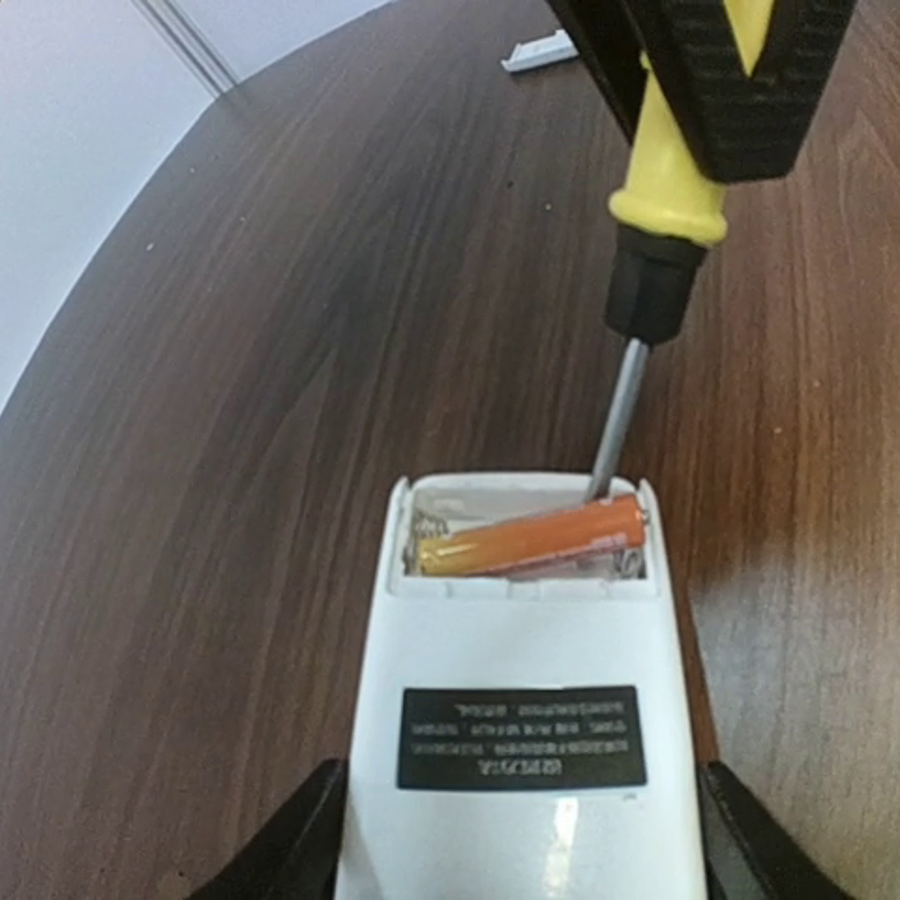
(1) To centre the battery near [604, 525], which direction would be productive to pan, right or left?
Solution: right
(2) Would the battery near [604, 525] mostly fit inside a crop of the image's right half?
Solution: yes
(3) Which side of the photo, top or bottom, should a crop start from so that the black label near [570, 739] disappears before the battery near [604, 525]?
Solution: bottom
